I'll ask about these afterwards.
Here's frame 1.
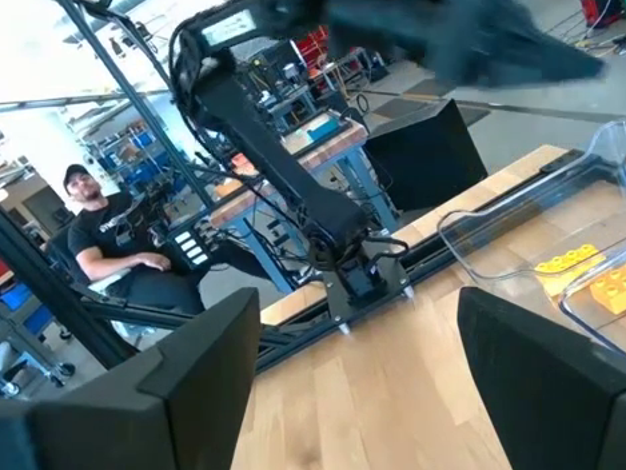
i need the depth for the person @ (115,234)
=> 1773 mm
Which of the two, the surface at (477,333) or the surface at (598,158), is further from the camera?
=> the surface at (598,158)
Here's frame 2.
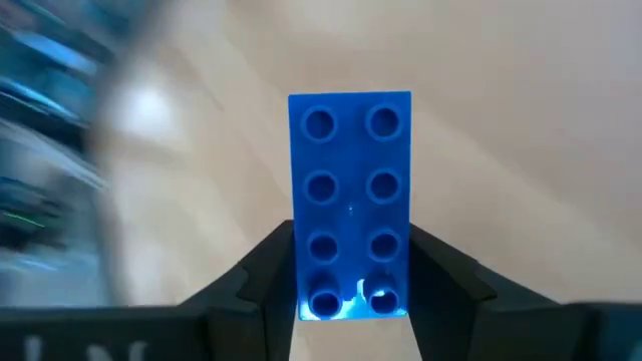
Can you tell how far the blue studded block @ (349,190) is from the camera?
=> 84 mm
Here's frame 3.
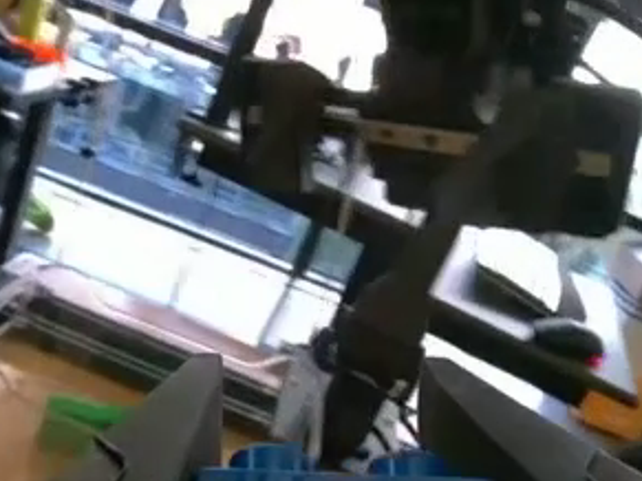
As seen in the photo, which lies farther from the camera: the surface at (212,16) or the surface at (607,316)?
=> the surface at (212,16)
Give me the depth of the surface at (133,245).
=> 2884 mm
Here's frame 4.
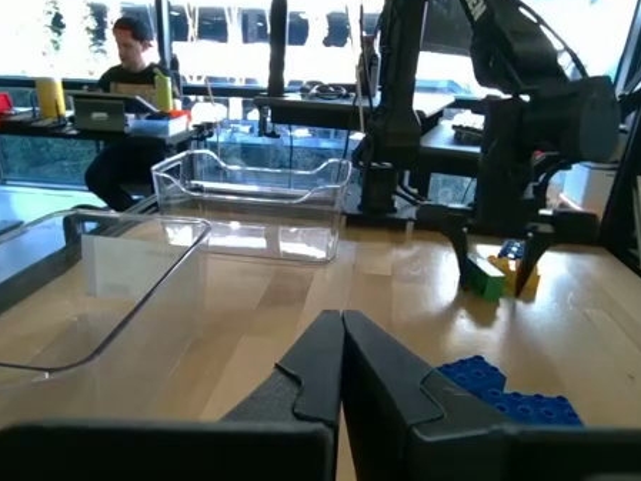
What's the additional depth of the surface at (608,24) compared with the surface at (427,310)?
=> 2663 mm
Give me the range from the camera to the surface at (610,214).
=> 724 mm
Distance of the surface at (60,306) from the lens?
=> 460 mm
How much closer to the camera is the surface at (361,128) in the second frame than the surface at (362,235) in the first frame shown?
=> 533 mm
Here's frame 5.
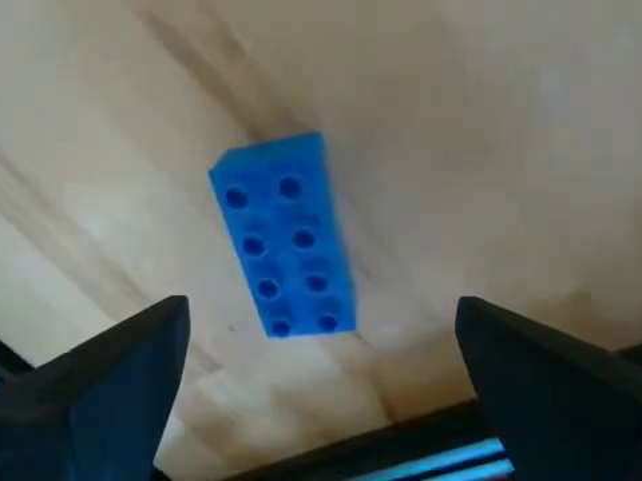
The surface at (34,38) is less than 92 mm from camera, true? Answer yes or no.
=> no
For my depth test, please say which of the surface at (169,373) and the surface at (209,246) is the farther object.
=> the surface at (209,246)
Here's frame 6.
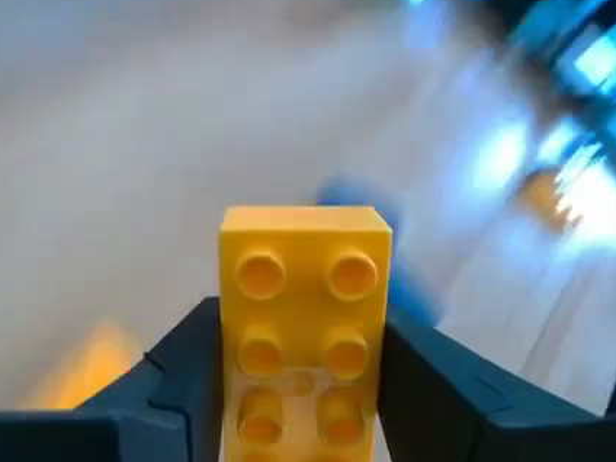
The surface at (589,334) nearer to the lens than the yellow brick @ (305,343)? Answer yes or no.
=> no
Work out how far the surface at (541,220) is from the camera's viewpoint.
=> 580 mm
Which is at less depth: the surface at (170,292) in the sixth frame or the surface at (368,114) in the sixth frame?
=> the surface at (170,292) in the sixth frame
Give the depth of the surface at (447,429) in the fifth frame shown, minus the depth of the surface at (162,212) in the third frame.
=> -3078 mm
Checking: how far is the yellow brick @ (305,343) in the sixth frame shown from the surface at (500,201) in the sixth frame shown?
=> 503 mm
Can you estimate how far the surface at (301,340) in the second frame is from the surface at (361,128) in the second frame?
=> 141 mm
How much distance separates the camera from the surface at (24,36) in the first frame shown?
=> 3957 mm
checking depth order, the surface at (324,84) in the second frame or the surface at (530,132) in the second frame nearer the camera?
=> the surface at (530,132) in the second frame
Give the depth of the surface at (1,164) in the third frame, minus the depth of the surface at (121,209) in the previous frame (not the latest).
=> 2213 mm
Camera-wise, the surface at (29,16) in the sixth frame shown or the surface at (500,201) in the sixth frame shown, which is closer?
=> the surface at (29,16) in the sixth frame shown
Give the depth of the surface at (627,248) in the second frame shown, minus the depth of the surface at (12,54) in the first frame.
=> -3829 mm
